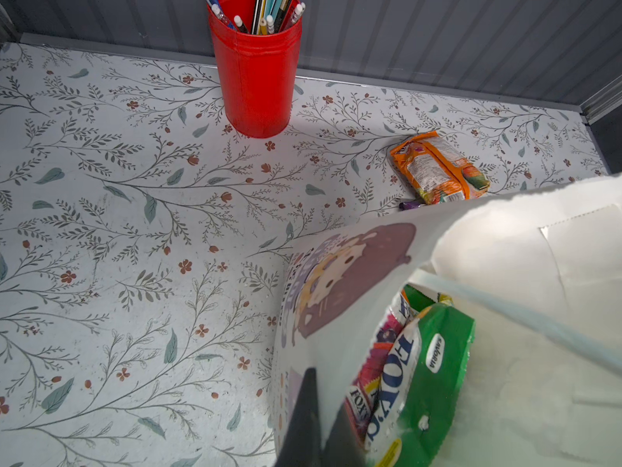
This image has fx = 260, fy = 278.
Depth estimate for the spot at (61, 62), please. Reply in plain English.
The depth of the spot at (61, 62) is 41.1 cm.
Which one's nearer, the spot at (283, 85) or the green packet at (428, 364)? Reply in plain English.
For the spot at (283, 85) versus the green packet at (428, 364), closer to the camera is the green packet at (428, 364).
Estimate how far the green packet at (428, 364) lies from the spot at (549, 139) in the physical scene. Reply in plain English.
The 3D distance between the spot at (549, 139) and the green packet at (428, 364) comes to 61.9 cm.
What's the z-distance of the spot at (565, 43) from the camera? Reply in plain English.
The distance from the camera to the spot at (565, 43) is 49.0 cm.
What is the depth value of the spot at (435, 104)? Reply in plain English.
The spot at (435, 104) lies at roughly 52.0 cm from the camera.
What's the z-distance of the spot at (187, 438) from the camera? Reply in plain English.
In this image, the depth of the spot at (187, 438) is roughly 28.5 cm.
